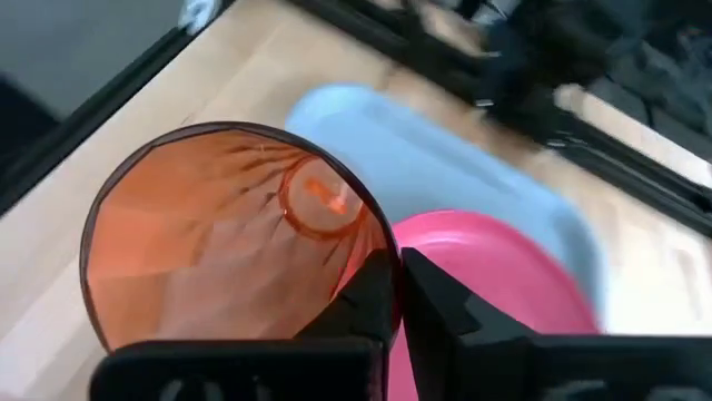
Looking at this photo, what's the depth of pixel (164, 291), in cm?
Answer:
12.6 cm
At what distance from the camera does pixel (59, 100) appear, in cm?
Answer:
29.5 cm
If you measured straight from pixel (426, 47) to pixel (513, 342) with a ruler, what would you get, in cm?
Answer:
46.6 cm
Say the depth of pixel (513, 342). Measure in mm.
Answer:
41 mm
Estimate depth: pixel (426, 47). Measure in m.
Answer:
0.452 m
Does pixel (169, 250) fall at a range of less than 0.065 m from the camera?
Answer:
No
